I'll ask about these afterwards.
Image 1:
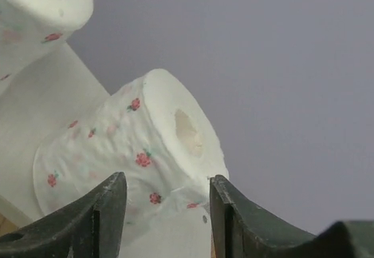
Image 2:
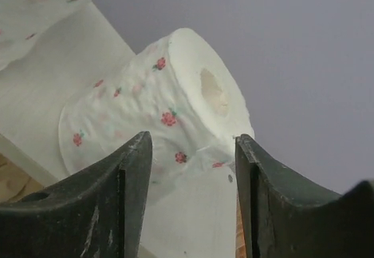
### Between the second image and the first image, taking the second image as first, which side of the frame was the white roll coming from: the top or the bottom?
the top

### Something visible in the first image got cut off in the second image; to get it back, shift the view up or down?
up

